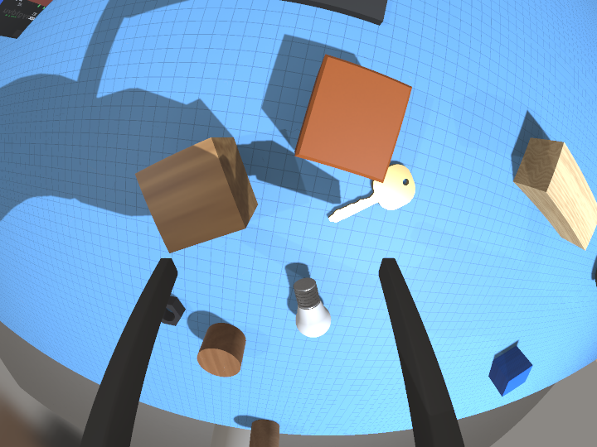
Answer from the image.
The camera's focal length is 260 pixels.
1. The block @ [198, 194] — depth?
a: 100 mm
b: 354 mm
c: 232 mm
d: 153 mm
a
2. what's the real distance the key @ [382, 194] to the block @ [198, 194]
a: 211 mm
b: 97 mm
b
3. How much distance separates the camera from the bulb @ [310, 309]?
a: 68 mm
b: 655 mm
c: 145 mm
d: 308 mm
c
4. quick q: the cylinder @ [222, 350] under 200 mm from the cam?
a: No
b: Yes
b
